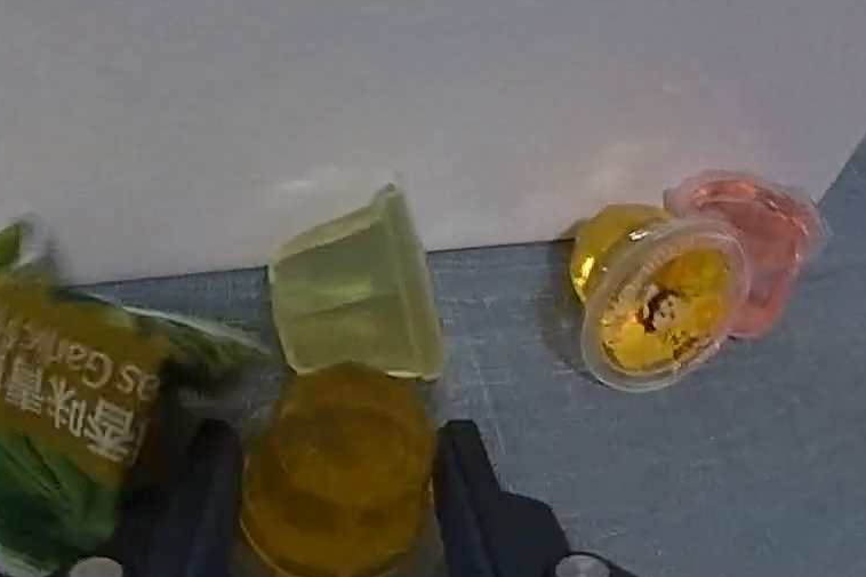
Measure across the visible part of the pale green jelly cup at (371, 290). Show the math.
True span ~ 3.2 cm
Edges: (271, 311), (431, 279)
Span in the image = sqrt((431 - 271)**2 + (311 - 279)**2) = 163 px
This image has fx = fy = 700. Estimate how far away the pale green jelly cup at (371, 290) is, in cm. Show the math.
Distance = focal length * true span / span in the image = 700 * 3.2 / 163 = 13.7 cm
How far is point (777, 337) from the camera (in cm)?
17.7
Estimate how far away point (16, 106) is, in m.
0.114
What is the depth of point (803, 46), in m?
0.145
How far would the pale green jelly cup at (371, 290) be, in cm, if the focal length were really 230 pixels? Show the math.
Distance = focal length * true span / span in the image = 230 * 3.2 / 163 = 4.5 cm
